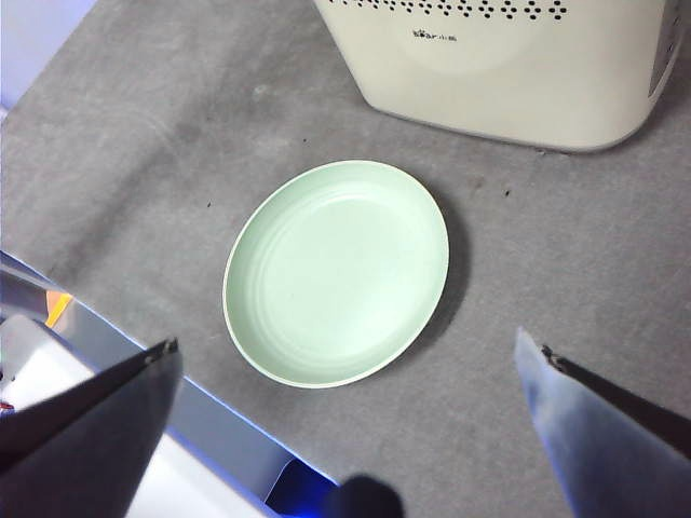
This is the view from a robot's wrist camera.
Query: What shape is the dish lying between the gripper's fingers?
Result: It is round with a shallow raised rim.
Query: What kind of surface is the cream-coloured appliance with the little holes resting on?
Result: A grey, flat surface
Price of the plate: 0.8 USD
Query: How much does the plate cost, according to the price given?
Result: 0.8 USD
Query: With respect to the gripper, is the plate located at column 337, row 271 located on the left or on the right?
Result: Left
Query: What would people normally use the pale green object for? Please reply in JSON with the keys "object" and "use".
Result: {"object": "plate", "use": "holding or serving food"}
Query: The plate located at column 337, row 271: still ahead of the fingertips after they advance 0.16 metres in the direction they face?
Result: Yes
